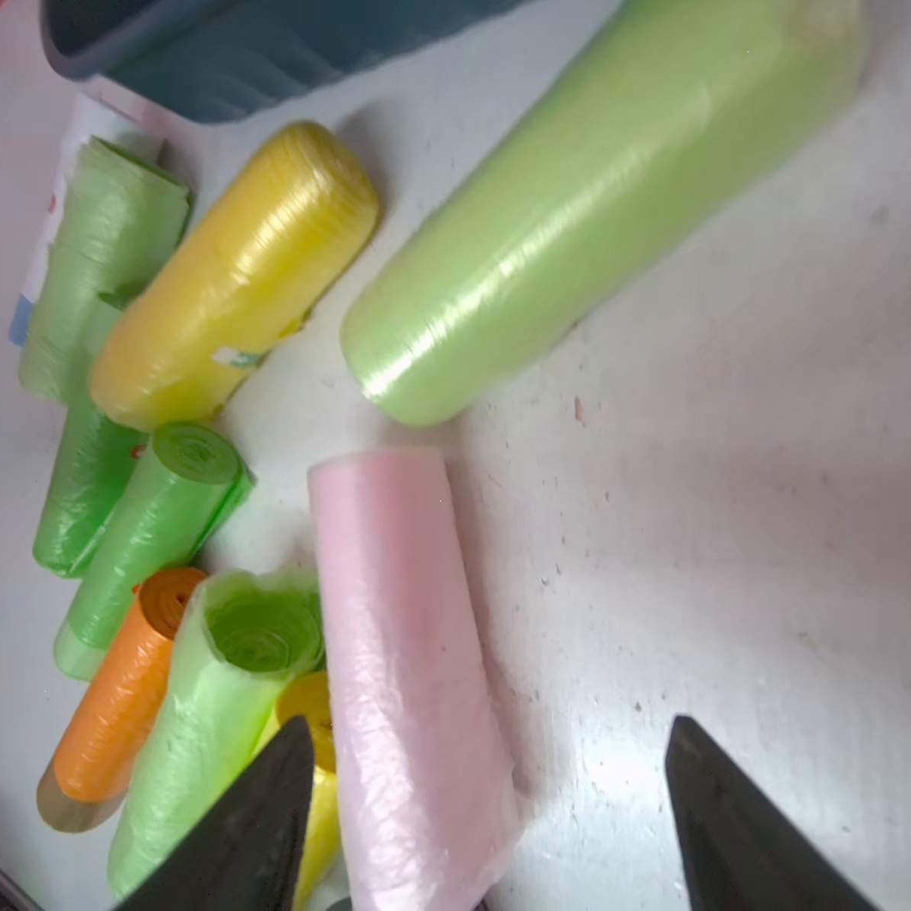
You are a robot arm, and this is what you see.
Input: Figure out whether the yellow roll at (286, 229) or the light green roll at (190, 485) is nearer the camera. Use a full sentence.
Output: Comparing the light green roll at (190, 485) and the yellow roll at (286, 229), the smaller distance from the camera belongs to the yellow roll.
Input: How long does the yellow roll at (286, 229) measure from end to end? Use a full sentence.
Output: Judging from the image, the yellow roll at (286, 229) is about 16 cm long.
